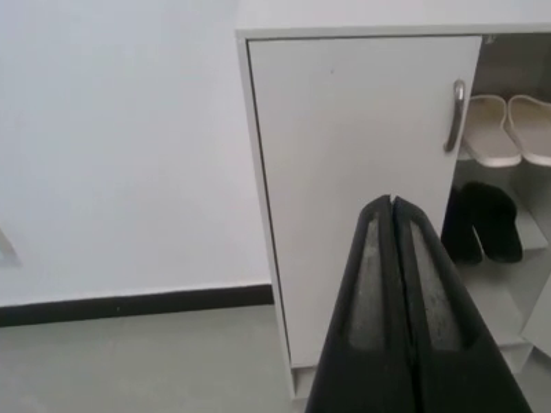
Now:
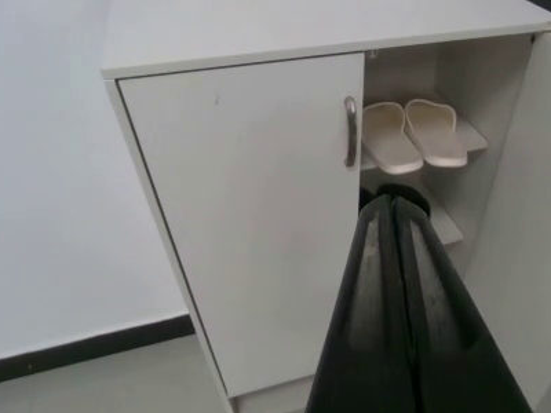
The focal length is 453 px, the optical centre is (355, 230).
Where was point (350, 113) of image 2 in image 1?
[457, 98]
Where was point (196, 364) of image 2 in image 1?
[270, 332]
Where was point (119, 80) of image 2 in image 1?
[249, 41]
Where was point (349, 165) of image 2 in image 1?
[447, 151]
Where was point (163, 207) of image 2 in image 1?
[267, 169]
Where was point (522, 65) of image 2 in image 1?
out of view
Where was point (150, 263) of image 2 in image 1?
[236, 230]
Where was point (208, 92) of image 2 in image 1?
[327, 62]
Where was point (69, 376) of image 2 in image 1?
[150, 325]
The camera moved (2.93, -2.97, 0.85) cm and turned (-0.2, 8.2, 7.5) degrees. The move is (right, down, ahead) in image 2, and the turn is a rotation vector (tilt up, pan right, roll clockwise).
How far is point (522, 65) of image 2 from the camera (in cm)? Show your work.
Same point in image 1: out of view, so can't triangulate
Depth ≈ 62.7 cm
